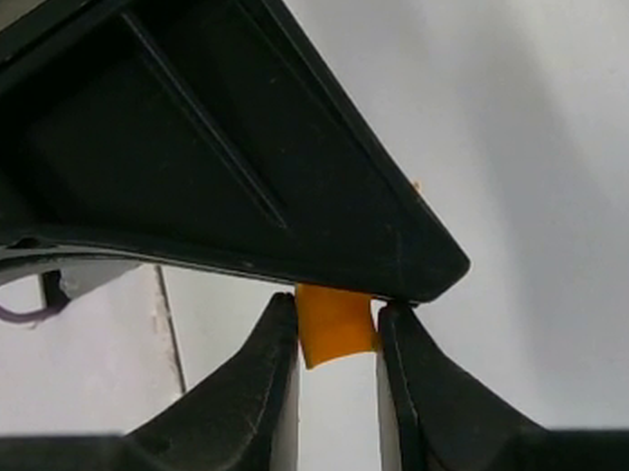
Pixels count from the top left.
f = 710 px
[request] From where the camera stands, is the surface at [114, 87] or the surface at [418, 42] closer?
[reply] the surface at [114, 87]
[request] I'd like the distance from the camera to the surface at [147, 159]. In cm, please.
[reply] 13.1 cm
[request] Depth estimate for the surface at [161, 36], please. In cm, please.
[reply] 13.1 cm
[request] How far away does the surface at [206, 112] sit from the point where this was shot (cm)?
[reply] 13.0 cm
